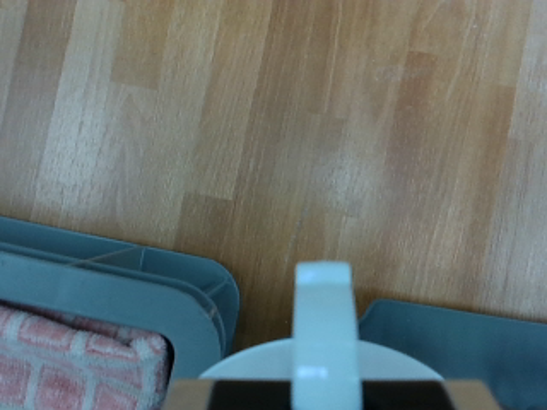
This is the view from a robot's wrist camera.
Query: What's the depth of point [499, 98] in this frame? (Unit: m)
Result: roughly 0.30 metres
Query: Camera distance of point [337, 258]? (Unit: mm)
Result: roughly 298 millimetres
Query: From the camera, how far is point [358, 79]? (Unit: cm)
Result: roughly 30 centimetres
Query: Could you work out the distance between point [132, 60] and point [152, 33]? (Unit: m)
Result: roughly 0.02 metres
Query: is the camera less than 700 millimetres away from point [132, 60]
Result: yes
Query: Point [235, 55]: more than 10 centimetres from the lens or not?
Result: yes
